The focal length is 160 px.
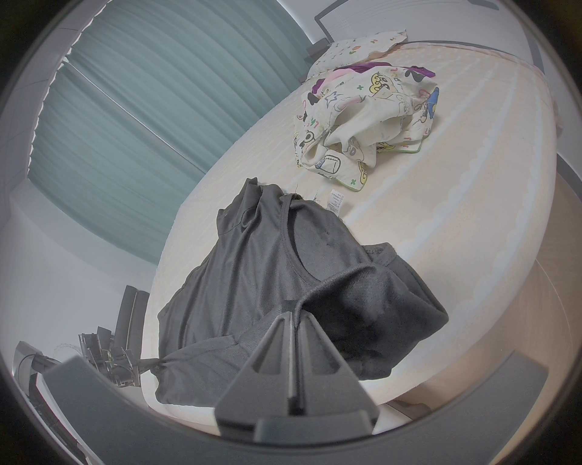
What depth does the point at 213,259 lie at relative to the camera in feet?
1.033

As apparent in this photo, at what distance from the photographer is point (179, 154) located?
4.053ft

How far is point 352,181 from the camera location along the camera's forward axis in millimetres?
189

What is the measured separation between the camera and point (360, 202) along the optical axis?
187 mm

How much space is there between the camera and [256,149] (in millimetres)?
578

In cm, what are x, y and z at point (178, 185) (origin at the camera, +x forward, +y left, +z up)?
(141.8, 120.5, 51.3)

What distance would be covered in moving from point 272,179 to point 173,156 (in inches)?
61.03

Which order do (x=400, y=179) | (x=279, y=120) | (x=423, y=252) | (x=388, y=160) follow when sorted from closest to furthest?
(x=423, y=252) → (x=400, y=179) → (x=388, y=160) → (x=279, y=120)

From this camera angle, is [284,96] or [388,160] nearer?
[388,160]

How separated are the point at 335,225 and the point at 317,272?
58 mm

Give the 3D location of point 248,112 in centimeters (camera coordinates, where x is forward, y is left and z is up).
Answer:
(121.6, 39.6, 112.6)

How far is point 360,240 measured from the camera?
163 millimetres

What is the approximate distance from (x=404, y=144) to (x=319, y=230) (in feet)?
0.580

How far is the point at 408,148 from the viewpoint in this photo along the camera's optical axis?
171 mm

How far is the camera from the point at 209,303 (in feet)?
0.839

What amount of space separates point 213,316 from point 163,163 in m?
1.736

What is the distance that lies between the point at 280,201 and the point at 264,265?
107mm

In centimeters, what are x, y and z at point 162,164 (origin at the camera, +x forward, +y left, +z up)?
(122.5, 129.4, 69.4)

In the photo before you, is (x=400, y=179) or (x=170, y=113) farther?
(x=170, y=113)

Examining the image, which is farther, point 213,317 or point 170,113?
point 170,113

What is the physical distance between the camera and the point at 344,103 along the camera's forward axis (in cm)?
14.1

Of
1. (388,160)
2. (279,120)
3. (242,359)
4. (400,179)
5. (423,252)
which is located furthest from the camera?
(279,120)

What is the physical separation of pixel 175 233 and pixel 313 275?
95.8 cm
